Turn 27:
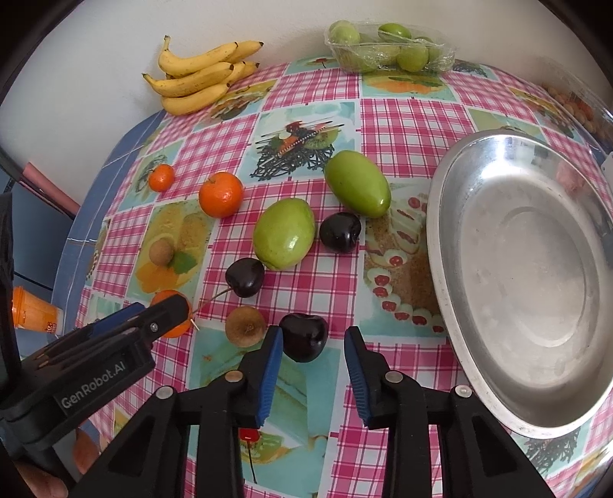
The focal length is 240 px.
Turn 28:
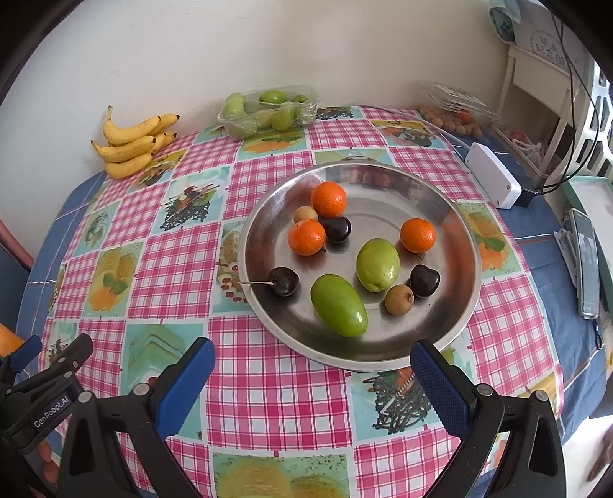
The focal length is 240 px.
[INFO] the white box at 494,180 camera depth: 25 cm
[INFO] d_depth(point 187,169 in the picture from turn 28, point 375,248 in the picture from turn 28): 15 cm
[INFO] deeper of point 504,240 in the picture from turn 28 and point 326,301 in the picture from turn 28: point 504,240 in the picture from turn 28
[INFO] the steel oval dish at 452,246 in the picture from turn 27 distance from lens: 13 cm
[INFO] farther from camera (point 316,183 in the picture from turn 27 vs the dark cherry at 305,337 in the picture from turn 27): point 316,183 in the picture from turn 27
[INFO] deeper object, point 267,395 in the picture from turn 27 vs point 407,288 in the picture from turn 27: point 407,288 in the picture from turn 27
